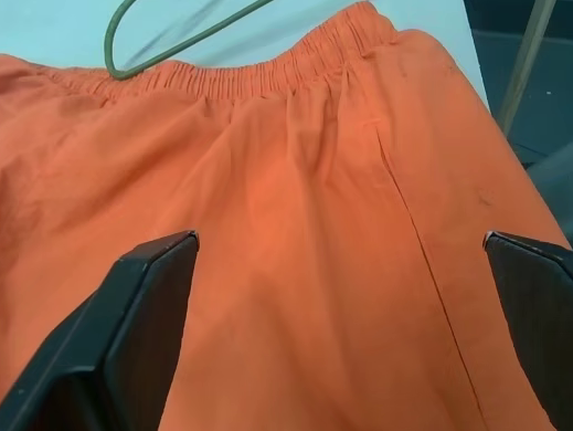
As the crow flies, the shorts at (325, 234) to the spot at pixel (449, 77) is 9.4 centimeters.
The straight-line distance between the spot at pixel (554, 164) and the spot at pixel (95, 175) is 37.3 centimeters.
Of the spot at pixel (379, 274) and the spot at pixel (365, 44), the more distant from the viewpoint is the spot at pixel (365, 44).
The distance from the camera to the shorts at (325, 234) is 18.3 centimeters.
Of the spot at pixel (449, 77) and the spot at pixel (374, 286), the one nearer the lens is the spot at pixel (374, 286).
